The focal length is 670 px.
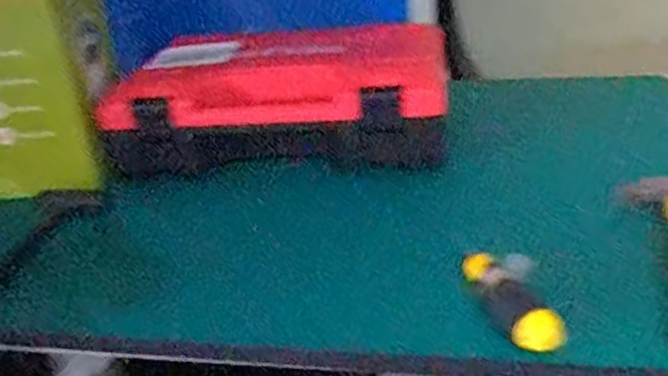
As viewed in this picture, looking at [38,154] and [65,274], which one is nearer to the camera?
[65,274]

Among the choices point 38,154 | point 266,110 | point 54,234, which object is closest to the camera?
point 54,234

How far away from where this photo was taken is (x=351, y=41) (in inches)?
28.85

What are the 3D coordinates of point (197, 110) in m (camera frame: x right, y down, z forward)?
(-0.136, -0.077, 0.668)

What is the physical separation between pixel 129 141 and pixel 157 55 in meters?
0.176

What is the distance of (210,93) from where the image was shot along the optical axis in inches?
26.80

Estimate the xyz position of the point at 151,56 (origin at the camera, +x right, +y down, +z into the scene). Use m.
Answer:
(-0.219, -0.158, 0.805)

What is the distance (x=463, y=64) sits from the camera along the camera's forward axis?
46.96 inches

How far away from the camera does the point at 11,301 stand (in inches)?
25.52

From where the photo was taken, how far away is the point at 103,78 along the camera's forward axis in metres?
0.770

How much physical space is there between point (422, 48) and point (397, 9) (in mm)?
294

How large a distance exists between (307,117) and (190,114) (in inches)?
4.94

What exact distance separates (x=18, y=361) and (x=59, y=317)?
19.2 centimetres

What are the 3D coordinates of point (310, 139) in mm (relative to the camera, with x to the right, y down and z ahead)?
(-24, -49, 685)

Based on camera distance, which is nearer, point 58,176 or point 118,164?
point 118,164

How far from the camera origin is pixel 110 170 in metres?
0.648

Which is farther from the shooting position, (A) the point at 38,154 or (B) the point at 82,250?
(A) the point at 38,154

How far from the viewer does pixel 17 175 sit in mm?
800

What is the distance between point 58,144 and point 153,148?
0.731 feet

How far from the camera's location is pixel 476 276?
0.491m

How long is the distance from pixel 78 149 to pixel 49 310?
256 mm

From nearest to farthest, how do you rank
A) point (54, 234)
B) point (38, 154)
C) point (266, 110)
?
point (54, 234) < point (266, 110) < point (38, 154)

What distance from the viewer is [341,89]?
72.0cm
